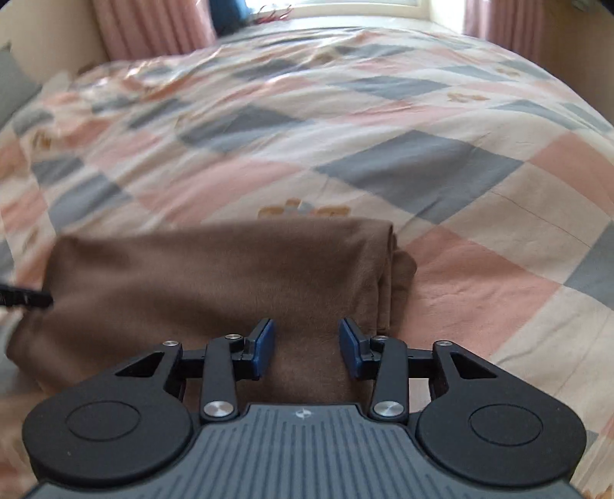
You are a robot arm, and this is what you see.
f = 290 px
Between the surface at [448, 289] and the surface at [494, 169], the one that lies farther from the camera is the surface at [494, 169].
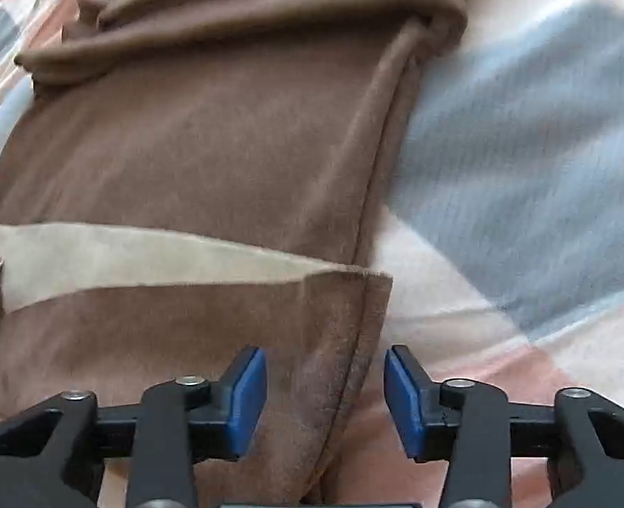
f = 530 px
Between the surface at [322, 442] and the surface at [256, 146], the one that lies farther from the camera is the surface at [256, 146].
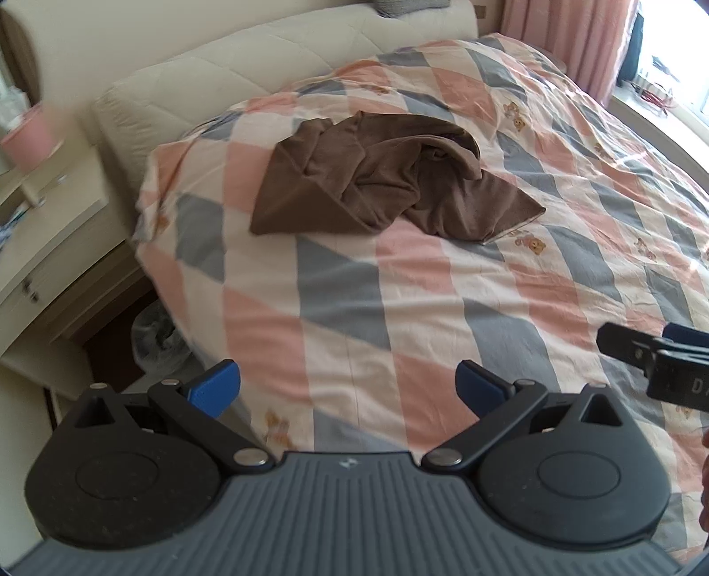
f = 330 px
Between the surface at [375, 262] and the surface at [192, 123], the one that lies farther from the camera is the surface at [192, 123].
